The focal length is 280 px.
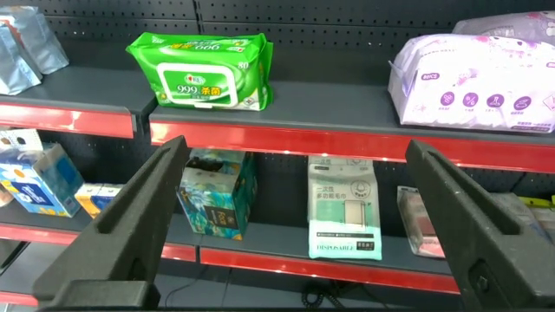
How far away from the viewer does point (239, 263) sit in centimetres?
70.0

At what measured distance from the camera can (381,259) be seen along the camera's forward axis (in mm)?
687

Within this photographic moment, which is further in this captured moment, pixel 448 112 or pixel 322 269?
pixel 322 269

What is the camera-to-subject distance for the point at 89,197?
25.37 inches

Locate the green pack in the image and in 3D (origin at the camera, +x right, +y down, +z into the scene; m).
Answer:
[199, 74], at (-0.109, -0.121, 0.401)

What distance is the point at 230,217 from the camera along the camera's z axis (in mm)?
653

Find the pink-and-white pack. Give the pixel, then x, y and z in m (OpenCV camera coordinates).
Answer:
(473, 87), at (0.257, -0.096, 0.371)

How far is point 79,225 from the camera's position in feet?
2.46

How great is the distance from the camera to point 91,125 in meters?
0.45

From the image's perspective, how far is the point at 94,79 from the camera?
519 mm

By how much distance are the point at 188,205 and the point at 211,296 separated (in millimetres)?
468

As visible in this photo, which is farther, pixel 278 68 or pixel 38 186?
pixel 38 186

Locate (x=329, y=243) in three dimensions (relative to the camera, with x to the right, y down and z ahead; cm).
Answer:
(12.3, 19.9, 67.5)

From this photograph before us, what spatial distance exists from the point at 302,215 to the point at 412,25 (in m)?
0.51

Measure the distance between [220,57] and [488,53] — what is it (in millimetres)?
348

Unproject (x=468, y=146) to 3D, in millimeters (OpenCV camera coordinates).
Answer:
(270, -19, 400)

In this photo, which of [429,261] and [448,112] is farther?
[429,261]

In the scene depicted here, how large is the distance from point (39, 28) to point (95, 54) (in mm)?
106

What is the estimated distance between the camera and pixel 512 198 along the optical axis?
773 mm
